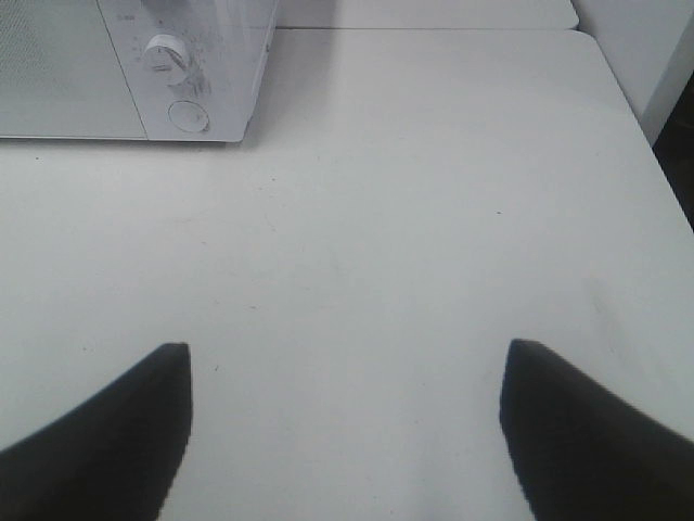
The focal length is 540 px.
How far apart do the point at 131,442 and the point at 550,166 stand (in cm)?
50.4

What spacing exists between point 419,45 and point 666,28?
262mm

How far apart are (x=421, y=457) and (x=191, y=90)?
1.156 feet

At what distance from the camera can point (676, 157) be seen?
0.60 m

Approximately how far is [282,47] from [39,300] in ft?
1.32

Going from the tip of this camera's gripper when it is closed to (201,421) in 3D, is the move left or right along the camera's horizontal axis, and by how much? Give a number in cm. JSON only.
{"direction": "left", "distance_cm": 9.7}

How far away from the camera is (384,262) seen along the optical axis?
1.471ft

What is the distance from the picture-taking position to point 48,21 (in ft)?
1.44

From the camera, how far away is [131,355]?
39.6 cm

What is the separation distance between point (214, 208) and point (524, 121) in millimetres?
331

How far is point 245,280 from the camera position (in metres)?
0.44

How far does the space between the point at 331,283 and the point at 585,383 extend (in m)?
0.34

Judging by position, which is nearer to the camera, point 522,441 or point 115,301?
point 522,441

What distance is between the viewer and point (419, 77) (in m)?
0.62

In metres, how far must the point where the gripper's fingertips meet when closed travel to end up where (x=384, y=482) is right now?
0.25

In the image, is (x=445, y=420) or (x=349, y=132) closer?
(x=445, y=420)

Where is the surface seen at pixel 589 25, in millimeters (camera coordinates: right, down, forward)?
(309, -272, 696)

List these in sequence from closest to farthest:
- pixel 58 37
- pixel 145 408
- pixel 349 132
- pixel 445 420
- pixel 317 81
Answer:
pixel 145 408, pixel 445 420, pixel 58 37, pixel 349 132, pixel 317 81

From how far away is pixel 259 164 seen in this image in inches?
20.73

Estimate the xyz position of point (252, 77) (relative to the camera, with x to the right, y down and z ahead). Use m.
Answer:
(-0.096, -0.164, 0.550)

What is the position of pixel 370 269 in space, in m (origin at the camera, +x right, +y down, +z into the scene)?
(0.019, 0.025, 0.443)

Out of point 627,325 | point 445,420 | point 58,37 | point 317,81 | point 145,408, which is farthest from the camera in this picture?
point 317,81

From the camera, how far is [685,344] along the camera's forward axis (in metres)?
0.40

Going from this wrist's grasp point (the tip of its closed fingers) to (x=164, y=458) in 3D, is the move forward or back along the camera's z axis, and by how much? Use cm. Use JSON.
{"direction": "back", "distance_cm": 1.8}

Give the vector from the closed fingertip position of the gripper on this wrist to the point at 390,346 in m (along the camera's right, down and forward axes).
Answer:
(0.032, 0.047, 0.276)

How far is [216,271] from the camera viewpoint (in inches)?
17.46

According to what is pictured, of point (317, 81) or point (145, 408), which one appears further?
point (317, 81)
